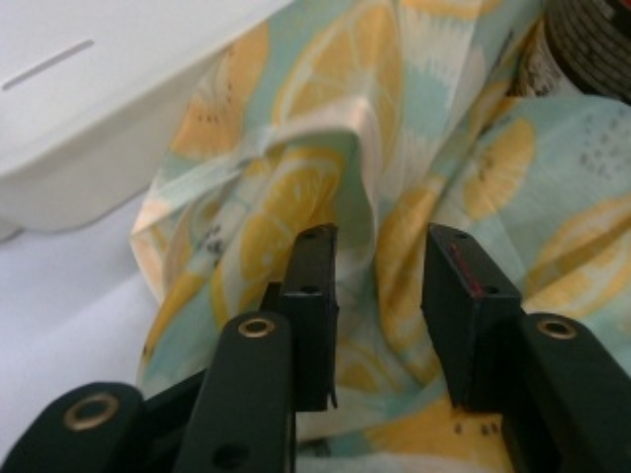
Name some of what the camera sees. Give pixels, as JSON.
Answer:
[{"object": "lemon-print cloth bag", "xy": [375, 198]}]

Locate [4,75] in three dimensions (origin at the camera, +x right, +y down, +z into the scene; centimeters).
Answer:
(-11.1, -5.7, 15.7)

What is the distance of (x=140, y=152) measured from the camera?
0.404 ft

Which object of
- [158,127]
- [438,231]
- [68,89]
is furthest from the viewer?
[68,89]

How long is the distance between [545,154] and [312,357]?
0.243 feet

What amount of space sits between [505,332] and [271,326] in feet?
0.13

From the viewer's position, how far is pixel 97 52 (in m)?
0.16

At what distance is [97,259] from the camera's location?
0.427 ft

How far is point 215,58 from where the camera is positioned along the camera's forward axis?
114 mm

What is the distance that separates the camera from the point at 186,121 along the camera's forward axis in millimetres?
122

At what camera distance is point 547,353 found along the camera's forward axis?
0.194 ft

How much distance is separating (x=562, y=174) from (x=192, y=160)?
3.75 inches

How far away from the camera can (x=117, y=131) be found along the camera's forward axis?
11.1 centimetres

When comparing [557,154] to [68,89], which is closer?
[557,154]

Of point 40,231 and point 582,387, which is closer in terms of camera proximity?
point 582,387

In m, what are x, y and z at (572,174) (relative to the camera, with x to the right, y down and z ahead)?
(0.061, -0.015, 0.097)

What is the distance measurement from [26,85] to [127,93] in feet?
0.25

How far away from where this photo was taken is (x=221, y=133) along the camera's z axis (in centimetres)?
11.2
